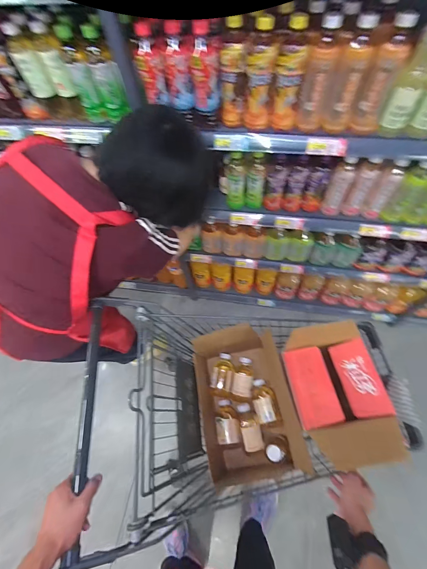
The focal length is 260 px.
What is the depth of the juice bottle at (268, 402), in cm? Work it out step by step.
Edge pixels: (255, 379), (270, 426)
Real size ~ 16.9 cm
Size in the image = sqrt((270 - 255)**2 + (426 - 379)**2) = 49 px
Distance = focal length * real size / size in the image = 260 * 16.9 / 49 = 89.7 cm
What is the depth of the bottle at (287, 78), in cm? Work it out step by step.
Edge pixels: (302, 11), (278, 130)
Real size ~ 28.6 cm
Size in the image = sqrt((302 - 278)**2 + (130 - 11)**2) = 121 px
Distance = focal length * real size / size in the image = 260 * 28.6 / 121 = 61.5 cm
